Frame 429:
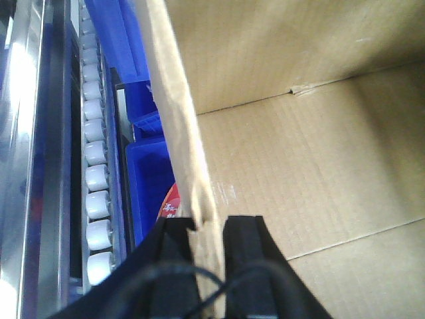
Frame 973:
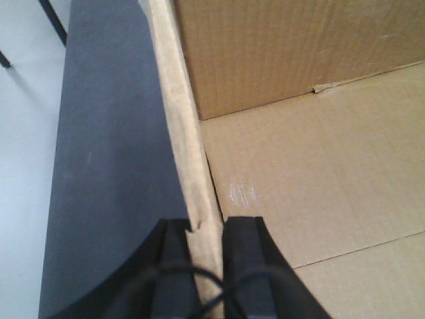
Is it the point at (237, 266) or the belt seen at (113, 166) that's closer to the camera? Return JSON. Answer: {"answer": "point at (237, 266)"}
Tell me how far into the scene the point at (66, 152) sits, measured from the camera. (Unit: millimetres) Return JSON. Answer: {"answer_mm": 571}
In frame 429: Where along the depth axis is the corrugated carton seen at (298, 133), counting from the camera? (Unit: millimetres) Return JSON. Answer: {"answer_mm": 324}
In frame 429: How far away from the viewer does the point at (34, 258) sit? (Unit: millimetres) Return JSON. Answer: {"answer_mm": 344}
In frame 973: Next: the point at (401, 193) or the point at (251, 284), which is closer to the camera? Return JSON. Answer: {"answer": "point at (251, 284)"}
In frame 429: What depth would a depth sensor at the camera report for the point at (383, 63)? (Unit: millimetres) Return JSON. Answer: {"answer_mm": 342}
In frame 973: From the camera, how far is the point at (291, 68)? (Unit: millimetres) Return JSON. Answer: {"answer_mm": 292}
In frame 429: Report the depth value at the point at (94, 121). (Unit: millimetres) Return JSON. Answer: {"answer_mm": 475}
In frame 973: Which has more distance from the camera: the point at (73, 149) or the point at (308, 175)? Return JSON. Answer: {"answer": "point at (73, 149)"}
